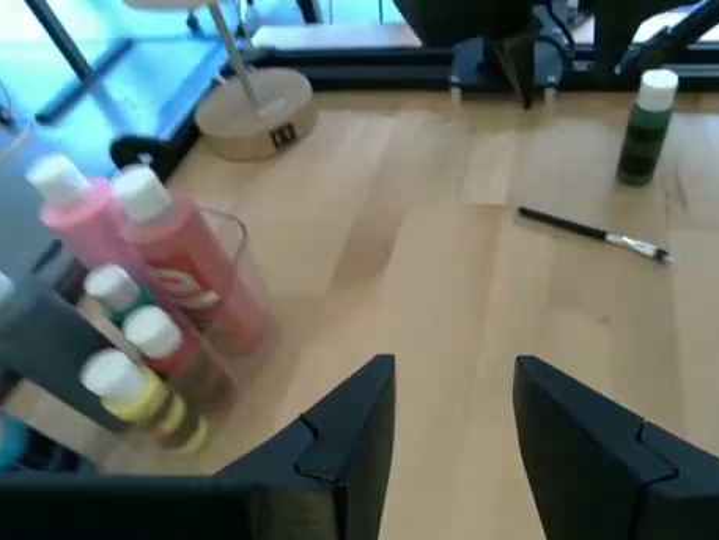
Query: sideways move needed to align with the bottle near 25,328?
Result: Left: 9.1in.
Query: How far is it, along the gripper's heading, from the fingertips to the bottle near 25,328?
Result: About 6.7in.
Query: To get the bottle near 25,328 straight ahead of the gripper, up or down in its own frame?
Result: Down.
